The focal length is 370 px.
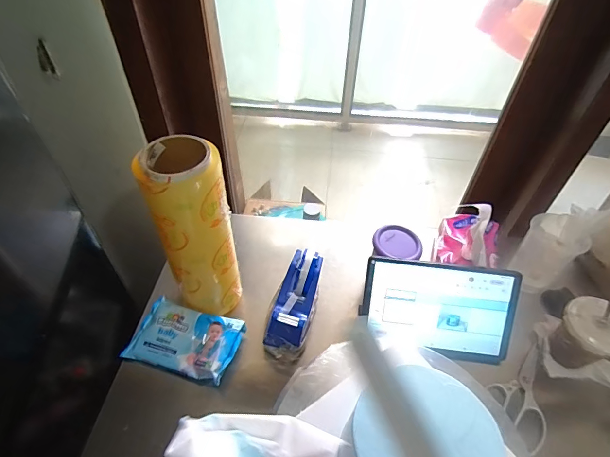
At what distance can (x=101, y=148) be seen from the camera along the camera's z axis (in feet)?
2.634

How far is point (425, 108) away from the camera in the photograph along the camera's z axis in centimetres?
254.5

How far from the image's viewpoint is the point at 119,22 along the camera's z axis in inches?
22.48

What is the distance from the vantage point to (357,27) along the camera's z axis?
2.028m

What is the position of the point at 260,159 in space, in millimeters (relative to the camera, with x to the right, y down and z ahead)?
(-284, -442, 2354)

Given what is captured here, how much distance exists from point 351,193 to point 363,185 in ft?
0.261

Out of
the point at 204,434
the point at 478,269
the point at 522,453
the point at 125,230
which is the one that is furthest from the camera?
the point at 125,230

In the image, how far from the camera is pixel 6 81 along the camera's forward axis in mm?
552

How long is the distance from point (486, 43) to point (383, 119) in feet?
2.450

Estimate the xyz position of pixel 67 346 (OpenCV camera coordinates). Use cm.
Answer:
(-70.8, 35.1, 110.7)

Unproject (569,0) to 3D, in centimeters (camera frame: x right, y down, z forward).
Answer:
(44.2, -38.1, 61.7)

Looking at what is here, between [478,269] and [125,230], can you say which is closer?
[478,269]

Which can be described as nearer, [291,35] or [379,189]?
[379,189]

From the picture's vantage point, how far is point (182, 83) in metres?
0.732

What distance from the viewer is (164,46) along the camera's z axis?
0.663m

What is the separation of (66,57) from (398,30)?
216.4 cm

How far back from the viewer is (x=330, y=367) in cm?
47.1

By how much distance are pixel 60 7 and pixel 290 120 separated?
74.88 inches

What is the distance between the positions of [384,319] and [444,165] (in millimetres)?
1810

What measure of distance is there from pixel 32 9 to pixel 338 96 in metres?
2.032

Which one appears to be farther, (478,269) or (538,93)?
(538,93)

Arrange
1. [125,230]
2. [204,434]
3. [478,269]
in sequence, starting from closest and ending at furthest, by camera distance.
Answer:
[204,434], [478,269], [125,230]

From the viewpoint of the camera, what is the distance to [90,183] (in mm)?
817
